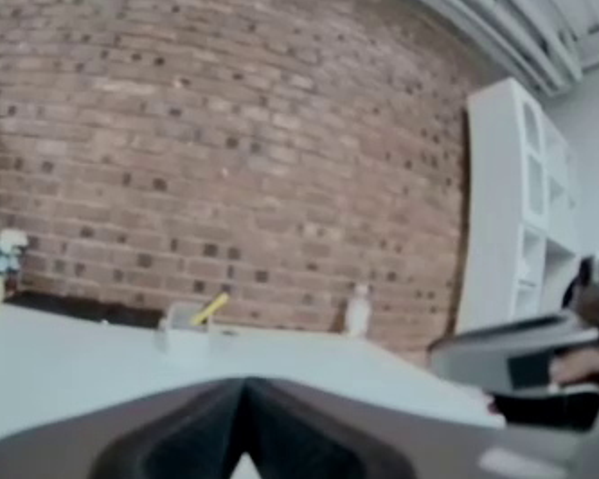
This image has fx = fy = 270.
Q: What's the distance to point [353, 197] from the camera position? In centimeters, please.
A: About 99.3 cm
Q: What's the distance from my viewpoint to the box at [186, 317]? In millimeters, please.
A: About 587 mm
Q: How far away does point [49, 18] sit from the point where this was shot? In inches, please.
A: About 20.7 in
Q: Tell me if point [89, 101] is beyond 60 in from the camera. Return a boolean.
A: False
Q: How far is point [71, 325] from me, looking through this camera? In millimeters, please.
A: About 467 mm
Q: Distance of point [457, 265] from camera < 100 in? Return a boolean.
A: True
